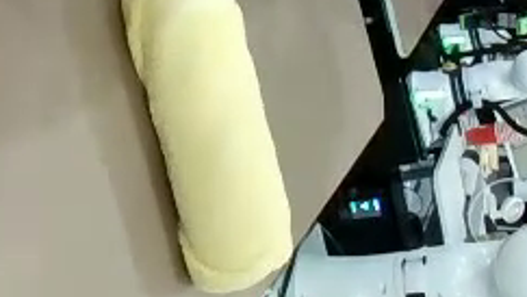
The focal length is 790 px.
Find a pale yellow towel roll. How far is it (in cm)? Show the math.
Pixel: (185, 27)
Opposite edges: (161, 140), (262, 115)
Size in the image = √((262 − 161)² + (140 − 115)²) = 104 px
Physical size ≈ 6.9 cm
Depth = focal length × physical size / size in the image = 790 × 6.9 / 104 = 52.4 cm
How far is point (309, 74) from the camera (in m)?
0.86
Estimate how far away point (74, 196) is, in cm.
44.4
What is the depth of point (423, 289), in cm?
100.3
